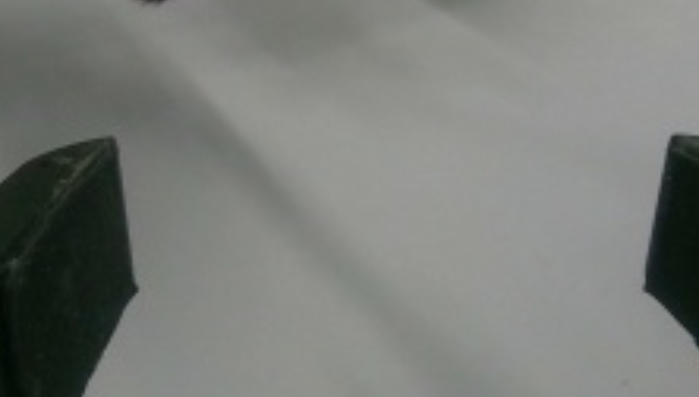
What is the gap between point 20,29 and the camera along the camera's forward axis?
0.41 m

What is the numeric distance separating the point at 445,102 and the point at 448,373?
0.13 metres

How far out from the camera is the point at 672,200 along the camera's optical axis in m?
0.10

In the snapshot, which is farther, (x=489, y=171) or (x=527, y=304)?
(x=489, y=171)

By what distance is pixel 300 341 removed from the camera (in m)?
0.22

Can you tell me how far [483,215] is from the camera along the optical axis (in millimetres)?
248

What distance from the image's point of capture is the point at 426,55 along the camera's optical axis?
32.6 cm

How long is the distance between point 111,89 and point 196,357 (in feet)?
0.58

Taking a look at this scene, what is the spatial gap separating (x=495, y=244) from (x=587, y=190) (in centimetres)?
4.2

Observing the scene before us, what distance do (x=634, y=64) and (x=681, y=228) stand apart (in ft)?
0.74

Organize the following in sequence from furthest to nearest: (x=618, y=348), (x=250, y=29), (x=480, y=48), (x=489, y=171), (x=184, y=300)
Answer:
(x=250, y=29) > (x=480, y=48) > (x=489, y=171) > (x=184, y=300) > (x=618, y=348)

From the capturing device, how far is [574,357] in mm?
201

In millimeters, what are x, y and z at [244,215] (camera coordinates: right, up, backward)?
(-41, -7, -266)

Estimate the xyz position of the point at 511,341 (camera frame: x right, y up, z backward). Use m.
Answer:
(0.049, -0.044, -0.209)

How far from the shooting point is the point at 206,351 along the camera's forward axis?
0.22 meters

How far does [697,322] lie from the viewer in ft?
0.30

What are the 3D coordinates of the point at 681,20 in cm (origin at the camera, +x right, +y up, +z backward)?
(15.3, 8.2, -31.6)

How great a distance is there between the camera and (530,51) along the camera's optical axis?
0.32 metres

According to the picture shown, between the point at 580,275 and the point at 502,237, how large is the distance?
29 mm

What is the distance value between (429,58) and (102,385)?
201 mm

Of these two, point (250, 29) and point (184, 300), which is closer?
point (184, 300)

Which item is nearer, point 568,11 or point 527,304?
point 527,304

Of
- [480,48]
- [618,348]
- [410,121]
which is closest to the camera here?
[618,348]
